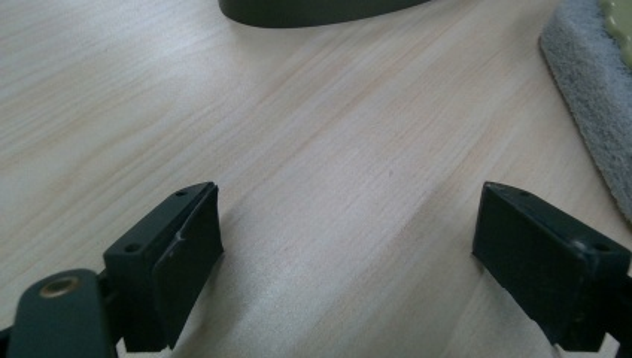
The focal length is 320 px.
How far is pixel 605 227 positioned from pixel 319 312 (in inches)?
4.00

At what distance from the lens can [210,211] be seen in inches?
3.29

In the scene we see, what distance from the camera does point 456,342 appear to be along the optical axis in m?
0.091

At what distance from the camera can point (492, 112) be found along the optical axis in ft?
0.432

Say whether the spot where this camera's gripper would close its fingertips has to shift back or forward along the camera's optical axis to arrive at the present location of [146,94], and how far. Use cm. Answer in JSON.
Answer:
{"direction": "forward", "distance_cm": 1.8}

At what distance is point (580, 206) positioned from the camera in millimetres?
112

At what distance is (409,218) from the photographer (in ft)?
0.357

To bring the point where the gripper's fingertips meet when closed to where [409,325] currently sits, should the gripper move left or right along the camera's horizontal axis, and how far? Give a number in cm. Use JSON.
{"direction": "right", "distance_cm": 1.7}

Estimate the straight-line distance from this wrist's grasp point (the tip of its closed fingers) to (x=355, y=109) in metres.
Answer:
0.040

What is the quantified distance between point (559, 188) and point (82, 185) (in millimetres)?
168

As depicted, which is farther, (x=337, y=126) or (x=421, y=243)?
(x=337, y=126)

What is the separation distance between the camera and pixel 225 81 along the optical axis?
0.447 feet

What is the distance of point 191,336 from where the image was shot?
90mm

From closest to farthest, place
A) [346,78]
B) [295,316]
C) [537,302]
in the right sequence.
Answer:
[537,302] < [295,316] < [346,78]

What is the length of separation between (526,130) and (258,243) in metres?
0.112

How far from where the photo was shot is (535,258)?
6.9 centimetres

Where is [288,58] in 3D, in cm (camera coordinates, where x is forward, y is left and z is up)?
(14.4, 1.2, 5.3)

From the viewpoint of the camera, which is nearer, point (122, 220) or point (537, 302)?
point (537, 302)

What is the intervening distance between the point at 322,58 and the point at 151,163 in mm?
83

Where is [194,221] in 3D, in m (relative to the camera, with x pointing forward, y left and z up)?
(0.075, 0.028, -0.010)

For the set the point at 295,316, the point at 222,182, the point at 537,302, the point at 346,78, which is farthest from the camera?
the point at 346,78

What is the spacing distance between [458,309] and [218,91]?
11.8cm

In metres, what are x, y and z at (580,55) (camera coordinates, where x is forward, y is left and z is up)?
(0.124, -0.102, 0.048)

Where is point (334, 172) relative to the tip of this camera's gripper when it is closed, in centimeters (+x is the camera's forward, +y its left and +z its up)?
(0.3, 0.3, 1.0)

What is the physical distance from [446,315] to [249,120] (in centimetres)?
9.6

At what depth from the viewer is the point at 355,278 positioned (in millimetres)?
99

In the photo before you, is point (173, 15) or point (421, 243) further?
point (173, 15)
